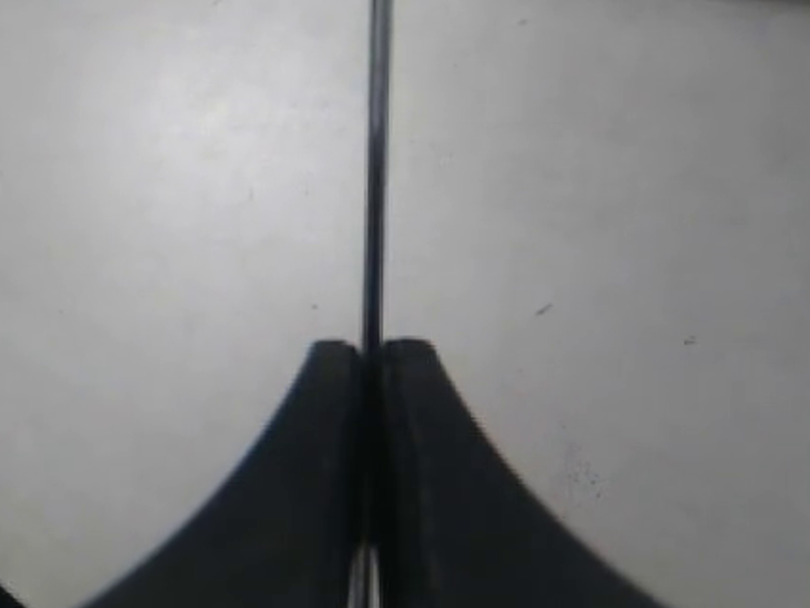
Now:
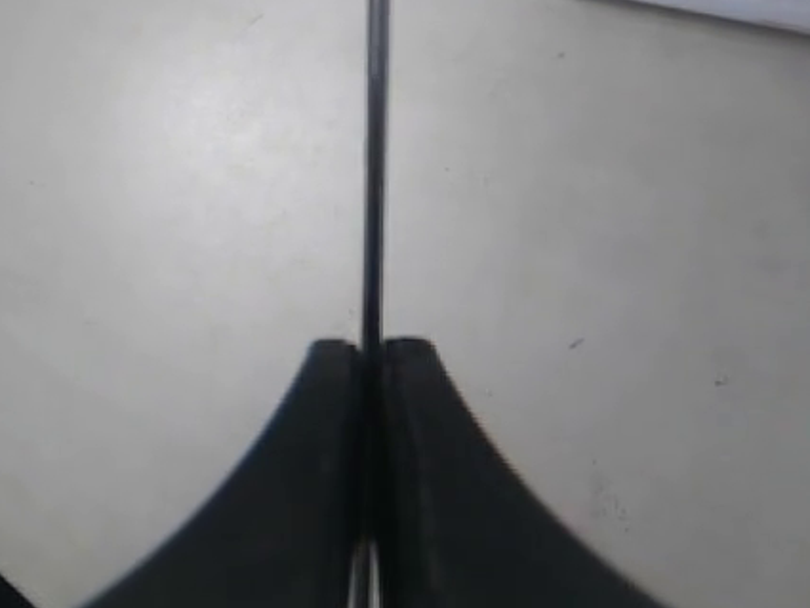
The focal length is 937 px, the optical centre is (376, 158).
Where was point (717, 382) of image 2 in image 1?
[685, 341]
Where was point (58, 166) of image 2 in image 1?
[26, 157]
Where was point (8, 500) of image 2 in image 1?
out of view
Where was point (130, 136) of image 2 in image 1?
[97, 123]
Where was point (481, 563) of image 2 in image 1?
on the gripper
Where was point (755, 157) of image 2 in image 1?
[717, 115]
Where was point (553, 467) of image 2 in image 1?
[525, 435]
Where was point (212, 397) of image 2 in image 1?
[186, 381]
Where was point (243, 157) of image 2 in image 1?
[210, 139]
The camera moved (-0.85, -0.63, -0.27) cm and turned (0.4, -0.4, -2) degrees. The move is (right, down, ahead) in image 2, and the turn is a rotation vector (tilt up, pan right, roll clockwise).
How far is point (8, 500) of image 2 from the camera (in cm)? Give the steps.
Same point in image 1: out of view, so can't triangulate
Depth ≈ 35.8 cm
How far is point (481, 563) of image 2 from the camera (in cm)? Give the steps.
Same point in image 1: it moves with the camera, so can't triangulate
Depth ≈ 7.0 cm
